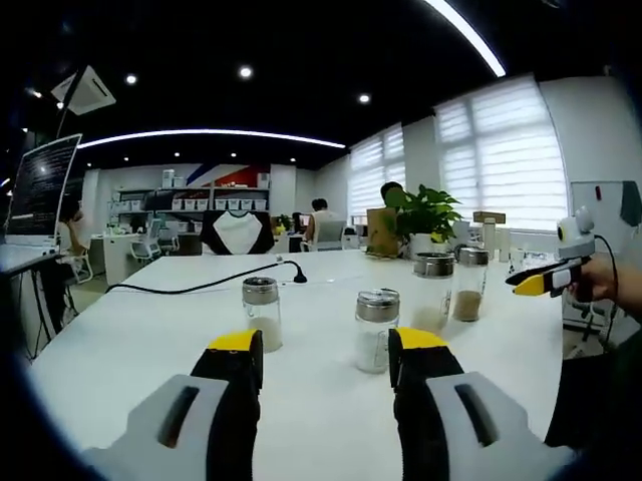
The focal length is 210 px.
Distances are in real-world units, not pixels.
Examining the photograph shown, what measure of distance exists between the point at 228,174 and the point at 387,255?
4.782 m

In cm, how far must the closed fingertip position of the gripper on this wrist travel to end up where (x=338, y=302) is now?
31.1

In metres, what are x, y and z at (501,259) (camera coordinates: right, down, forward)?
(0.877, 0.102, 0.802)

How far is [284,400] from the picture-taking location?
0.148 m

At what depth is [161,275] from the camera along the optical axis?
0.502 metres

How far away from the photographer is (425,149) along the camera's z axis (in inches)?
100.67

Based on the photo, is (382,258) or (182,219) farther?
(182,219)

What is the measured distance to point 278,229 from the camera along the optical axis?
2.914m

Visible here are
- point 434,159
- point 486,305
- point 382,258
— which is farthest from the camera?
point 434,159

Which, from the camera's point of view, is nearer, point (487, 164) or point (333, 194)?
point (487, 164)

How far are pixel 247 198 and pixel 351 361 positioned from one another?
4.963m

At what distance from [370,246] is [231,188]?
14.286ft

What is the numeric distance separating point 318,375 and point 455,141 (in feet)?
9.451

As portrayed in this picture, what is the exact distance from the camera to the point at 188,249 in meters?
3.611

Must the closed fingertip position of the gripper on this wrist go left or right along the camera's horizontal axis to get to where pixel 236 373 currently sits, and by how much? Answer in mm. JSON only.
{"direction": "left", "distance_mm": 33}

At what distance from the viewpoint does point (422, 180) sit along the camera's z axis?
2.662 meters

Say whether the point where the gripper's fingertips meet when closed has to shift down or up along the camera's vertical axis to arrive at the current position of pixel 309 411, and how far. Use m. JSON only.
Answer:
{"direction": "down", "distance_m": 0.098}

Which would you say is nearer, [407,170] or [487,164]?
[487,164]

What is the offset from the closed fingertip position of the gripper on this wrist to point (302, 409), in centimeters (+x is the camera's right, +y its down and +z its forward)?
(-2.0, 9.8, 1.4)

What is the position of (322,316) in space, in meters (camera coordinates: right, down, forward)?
(-0.010, 0.135, 0.351)

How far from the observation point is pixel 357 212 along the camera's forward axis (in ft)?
13.560

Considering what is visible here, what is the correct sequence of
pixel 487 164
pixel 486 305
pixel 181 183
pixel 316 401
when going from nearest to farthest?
pixel 316 401, pixel 486 305, pixel 487 164, pixel 181 183

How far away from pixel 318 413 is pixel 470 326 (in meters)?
0.274

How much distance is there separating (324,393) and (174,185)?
17.246 feet

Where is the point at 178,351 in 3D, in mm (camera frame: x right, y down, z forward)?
(-191, 143, 189)

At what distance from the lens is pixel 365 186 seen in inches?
153.32

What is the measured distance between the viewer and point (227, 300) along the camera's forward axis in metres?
0.398
